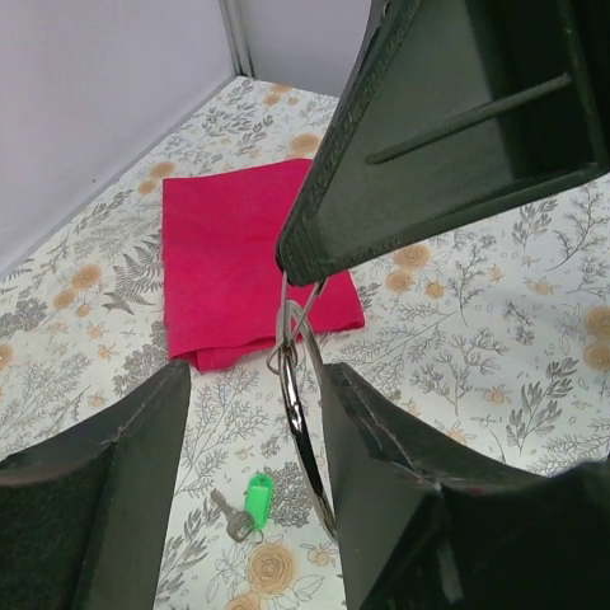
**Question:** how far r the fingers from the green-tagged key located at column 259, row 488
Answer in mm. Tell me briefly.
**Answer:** Close to 323 millimeters.

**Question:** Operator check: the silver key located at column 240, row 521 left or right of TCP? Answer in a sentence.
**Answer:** I'm going with left.

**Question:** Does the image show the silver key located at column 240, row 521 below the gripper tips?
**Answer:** Yes.

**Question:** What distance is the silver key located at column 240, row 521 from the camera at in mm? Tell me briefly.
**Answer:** 428 millimeters.

